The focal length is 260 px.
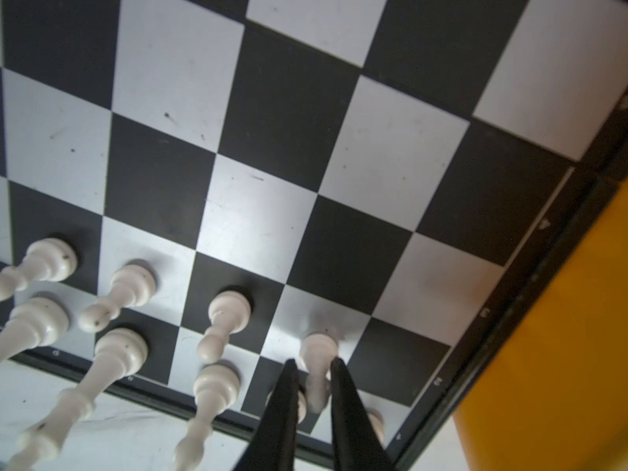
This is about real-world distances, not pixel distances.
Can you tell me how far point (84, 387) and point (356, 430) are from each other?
9.8cm

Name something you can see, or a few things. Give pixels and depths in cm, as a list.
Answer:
- white pawn [318,350]: 10.0 cm

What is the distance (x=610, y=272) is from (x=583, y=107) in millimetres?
45

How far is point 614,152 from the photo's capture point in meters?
0.079

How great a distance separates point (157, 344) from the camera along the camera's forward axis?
116 mm

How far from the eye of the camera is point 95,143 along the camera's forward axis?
8.7 cm

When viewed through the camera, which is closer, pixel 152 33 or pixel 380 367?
pixel 152 33

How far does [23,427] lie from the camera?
0.584 feet

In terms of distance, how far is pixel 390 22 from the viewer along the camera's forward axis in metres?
0.070

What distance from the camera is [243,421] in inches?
5.13

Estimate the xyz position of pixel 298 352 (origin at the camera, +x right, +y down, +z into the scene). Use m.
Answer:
(-0.006, 0.045, 0.113)

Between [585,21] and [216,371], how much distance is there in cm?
16.4

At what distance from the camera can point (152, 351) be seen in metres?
0.118

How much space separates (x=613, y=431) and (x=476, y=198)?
6.1 centimetres

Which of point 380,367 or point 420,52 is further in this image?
point 380,367

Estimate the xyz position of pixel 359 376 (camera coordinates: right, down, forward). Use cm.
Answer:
(1.9, 5.6, 11.5)

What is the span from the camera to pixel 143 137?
8.5 cm

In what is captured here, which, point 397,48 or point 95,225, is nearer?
point 397,48
